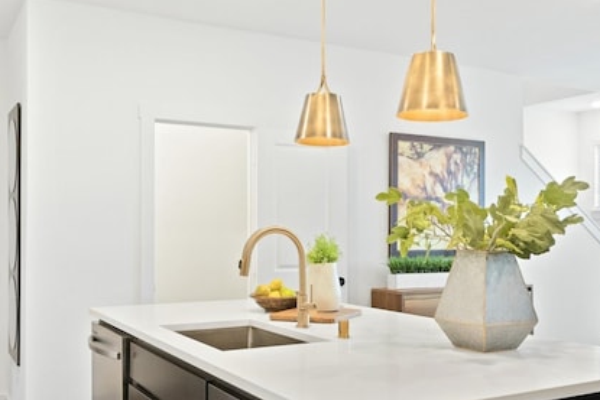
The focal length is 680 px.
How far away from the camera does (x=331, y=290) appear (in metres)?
2.66

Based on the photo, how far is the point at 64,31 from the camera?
435 cm

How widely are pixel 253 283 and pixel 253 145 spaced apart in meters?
0.99

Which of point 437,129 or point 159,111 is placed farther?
point 437,129

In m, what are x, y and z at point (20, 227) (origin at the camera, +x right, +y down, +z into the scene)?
(-1.72, 0.17, 4.33)

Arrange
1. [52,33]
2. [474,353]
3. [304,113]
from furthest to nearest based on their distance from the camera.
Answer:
1. [52,33]
2. [304,113]
3. [474,353]

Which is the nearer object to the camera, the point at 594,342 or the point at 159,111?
the point at 159,111

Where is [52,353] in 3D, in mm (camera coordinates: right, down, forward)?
(-1508, 940, 4242)

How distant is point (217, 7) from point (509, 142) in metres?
3.01

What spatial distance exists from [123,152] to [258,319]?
223 centimetres

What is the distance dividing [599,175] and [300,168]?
4.61m

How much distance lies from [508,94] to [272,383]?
514 centimetres

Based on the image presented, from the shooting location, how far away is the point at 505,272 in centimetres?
178

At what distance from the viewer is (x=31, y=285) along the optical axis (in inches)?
166

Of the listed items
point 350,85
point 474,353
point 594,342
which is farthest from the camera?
point 594,342

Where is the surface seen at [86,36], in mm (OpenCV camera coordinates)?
(-1339, -1024, 4416)

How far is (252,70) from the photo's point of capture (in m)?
4.91

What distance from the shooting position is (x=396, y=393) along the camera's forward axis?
1378mm

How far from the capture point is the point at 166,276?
631 centimetres

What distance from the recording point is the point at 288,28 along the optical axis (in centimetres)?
481

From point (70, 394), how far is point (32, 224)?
1.08 m

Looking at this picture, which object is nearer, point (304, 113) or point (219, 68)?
point (304, 113)

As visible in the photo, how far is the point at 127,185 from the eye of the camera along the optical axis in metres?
4.50
